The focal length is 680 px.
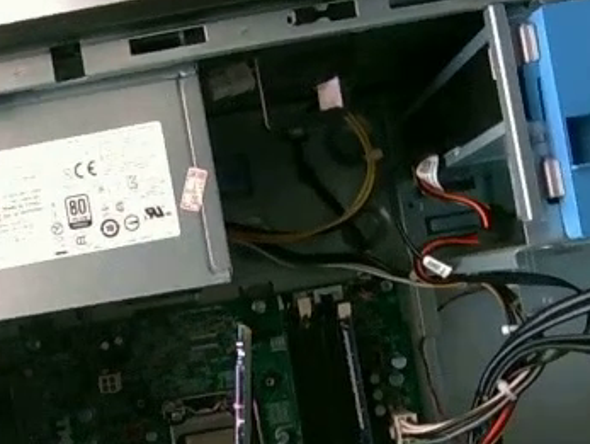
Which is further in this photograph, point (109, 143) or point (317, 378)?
point (317, 378)

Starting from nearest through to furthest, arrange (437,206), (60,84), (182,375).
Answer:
(60,84), (182,375), (437,206)

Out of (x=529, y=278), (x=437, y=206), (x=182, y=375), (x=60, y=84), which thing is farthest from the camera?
(x=437, y=206)

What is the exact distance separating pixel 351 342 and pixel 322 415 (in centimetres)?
4.6

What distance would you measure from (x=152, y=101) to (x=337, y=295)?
7.07 inches

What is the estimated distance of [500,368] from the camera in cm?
34.1

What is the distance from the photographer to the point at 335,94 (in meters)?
0.255

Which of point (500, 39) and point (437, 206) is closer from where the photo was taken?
point (500, 39)

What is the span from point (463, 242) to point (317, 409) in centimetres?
12.1

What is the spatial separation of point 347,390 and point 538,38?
0.670 ft

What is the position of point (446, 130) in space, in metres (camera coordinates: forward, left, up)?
(0.332, -0.069, 0.042)

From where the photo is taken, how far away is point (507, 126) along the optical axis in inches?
9.99

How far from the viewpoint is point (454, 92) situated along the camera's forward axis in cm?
31.5

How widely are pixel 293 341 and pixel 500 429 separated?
115mm

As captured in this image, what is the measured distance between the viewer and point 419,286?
0.395 meters

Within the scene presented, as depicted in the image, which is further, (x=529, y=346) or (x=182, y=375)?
(x=182, y=375)

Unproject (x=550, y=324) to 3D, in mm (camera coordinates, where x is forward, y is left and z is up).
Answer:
(327, -118, -48)

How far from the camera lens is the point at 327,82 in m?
0.257

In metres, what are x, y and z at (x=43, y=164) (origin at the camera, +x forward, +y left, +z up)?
(0.240, 0.092, 0.021)

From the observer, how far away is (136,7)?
23.4 cm

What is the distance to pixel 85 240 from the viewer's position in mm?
238

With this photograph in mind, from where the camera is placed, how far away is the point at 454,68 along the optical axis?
0.307 m

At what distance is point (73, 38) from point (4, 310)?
3.94 inches
